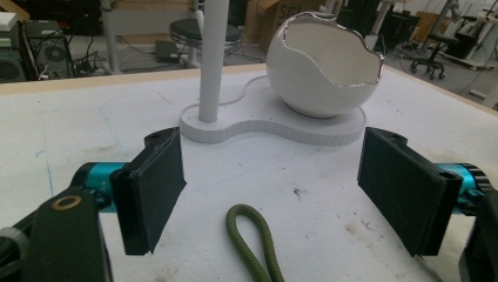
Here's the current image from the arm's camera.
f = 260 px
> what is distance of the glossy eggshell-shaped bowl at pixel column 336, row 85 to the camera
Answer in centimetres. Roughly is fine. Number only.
26
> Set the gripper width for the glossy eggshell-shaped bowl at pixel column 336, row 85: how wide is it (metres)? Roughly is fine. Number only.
0.12
